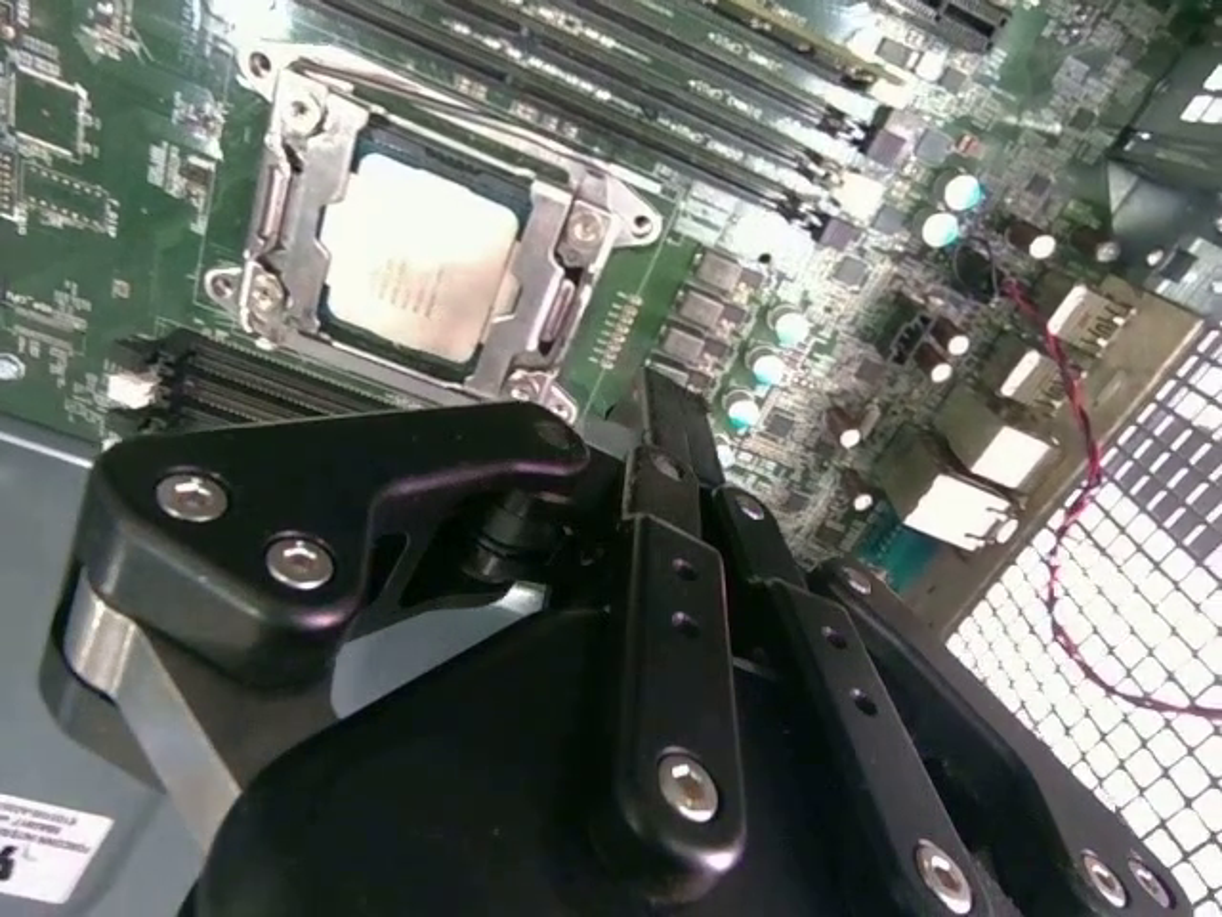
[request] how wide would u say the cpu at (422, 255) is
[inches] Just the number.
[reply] 1.7
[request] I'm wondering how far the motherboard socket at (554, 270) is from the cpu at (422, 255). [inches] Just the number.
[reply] 1.3
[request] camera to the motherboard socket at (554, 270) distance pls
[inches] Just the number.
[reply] 7.4
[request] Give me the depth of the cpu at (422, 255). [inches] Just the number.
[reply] 7.3
